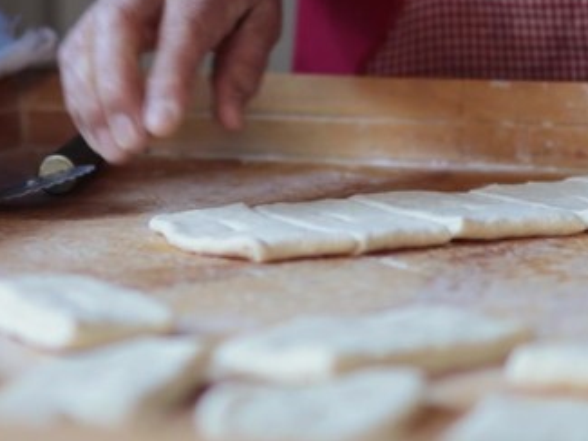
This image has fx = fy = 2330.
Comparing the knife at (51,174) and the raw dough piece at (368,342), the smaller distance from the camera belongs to the raw dough piece.
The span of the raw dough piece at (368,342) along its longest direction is 0.13 m.
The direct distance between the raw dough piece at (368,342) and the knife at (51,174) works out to 0.37 m.
